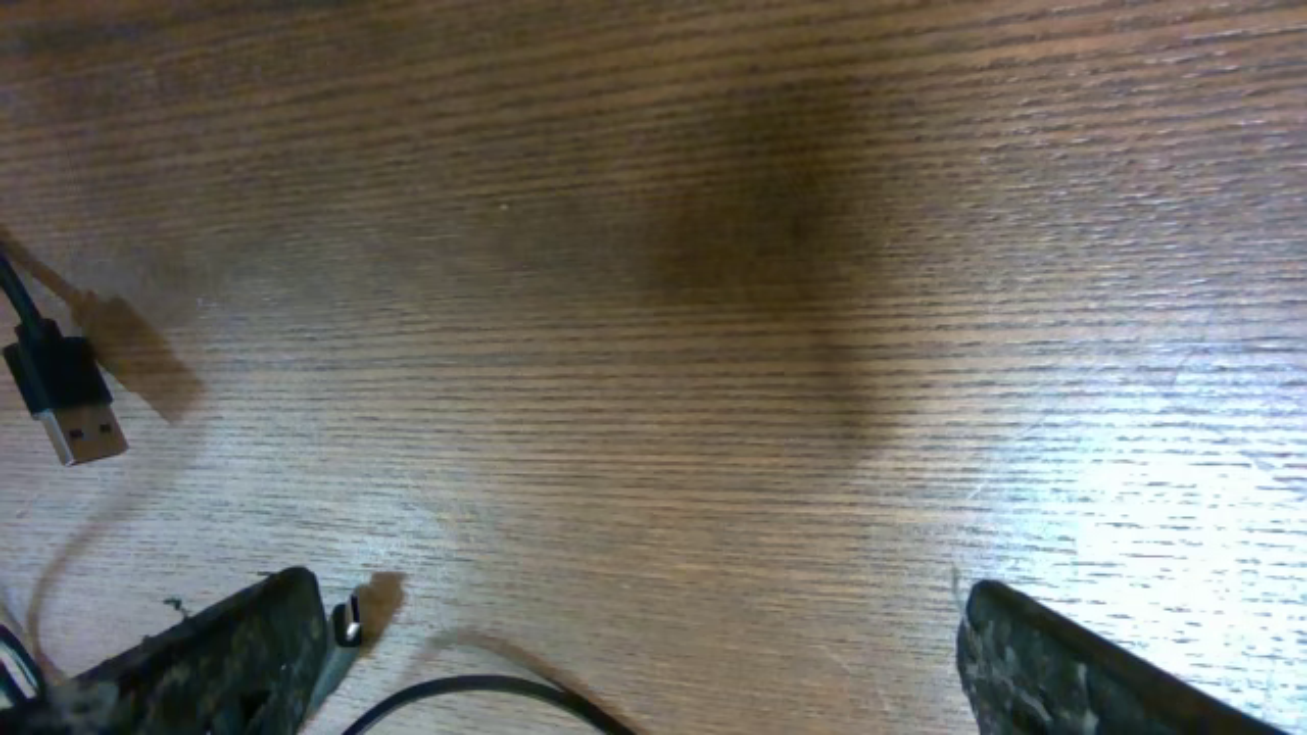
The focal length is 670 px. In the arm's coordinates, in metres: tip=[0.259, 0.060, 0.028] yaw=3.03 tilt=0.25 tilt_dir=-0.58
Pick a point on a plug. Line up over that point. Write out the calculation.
Plug: at (52, 358)
Spot straight below the gripper: (693, 481)
Error right in the picture ≈ -0.147 m
Error up in the picture ≈ 0.018 m
Picture right, in the arm's axes = (cos(yaw), sin(yaw)) = (cos(3.03), sin(3.03)) = (-0.994, 0.111)
Picture up, in the arm's axes = (-sin(yaw), cos(yaw)) = (-0.111, -0.994)
Move = error right * picture right + error up * picture up = -0.147 * (-0.994, 0.111) + 0.018 * (-0.111, -0.994) = (0.144, -0.034) m
New position = tip + move = (0.259, 0.060) + (0.144, -0.034) = (0.403, 0.026) m
Distance to move = sqrt(0.144^2 + (-0.034)^2) = 0.148 m
Lined up already (within 0.02 m)? 0.148 >= 0.02, so no
